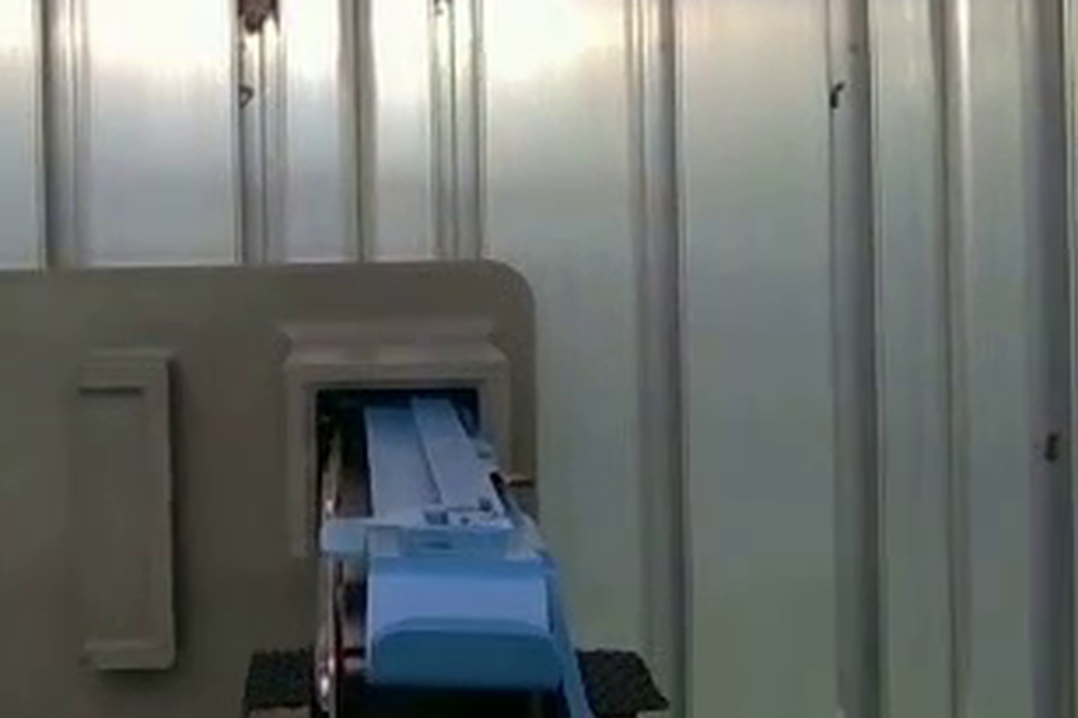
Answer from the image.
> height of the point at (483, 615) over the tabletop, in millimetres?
153
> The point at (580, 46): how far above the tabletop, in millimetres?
0
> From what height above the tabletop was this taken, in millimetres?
283
